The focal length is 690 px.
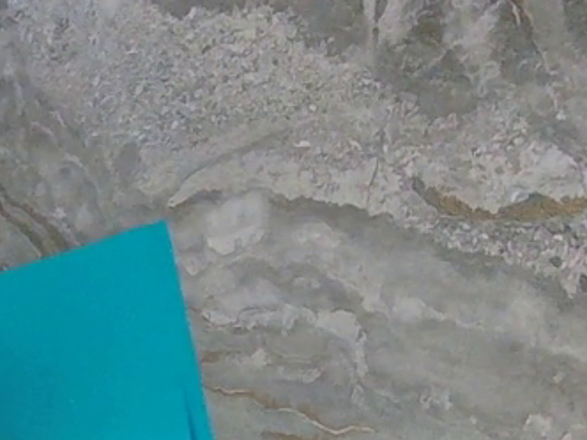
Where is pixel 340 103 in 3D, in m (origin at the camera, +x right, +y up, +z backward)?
(0.011, 0.029, -0.175)

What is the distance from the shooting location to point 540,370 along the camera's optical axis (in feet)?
0.47

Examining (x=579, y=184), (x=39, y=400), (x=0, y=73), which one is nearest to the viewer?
(x=579, y=184)

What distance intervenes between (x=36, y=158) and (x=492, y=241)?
6.83 inches

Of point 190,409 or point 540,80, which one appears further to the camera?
point 190,409

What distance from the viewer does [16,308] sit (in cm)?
25.5

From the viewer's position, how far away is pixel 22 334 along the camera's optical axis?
0.824 ft

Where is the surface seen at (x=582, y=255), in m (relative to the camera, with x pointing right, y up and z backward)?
(0.057, -0.007, -0.141)

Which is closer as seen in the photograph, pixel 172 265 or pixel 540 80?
pixel 540 80

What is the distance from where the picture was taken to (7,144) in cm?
26.4

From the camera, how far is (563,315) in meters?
0.14

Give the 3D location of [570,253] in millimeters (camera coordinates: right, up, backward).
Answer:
(55, -7, -142)

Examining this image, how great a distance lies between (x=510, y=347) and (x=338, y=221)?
0.166ft

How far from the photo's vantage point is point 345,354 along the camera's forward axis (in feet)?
0.56

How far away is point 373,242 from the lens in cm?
16.8

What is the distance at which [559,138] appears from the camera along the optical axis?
14.4 centimetres

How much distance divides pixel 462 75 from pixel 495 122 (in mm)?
14

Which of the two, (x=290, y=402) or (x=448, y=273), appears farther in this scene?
(x=290, y=402)

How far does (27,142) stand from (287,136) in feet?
0.40

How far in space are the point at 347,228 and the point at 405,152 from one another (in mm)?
23

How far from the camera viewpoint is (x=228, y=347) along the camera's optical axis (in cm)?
19.4

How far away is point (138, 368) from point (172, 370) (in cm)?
1.5

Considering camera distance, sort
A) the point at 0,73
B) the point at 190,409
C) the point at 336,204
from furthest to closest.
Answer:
1. the point at 0,73
2. the point at 190,409
3. the point at 336,204
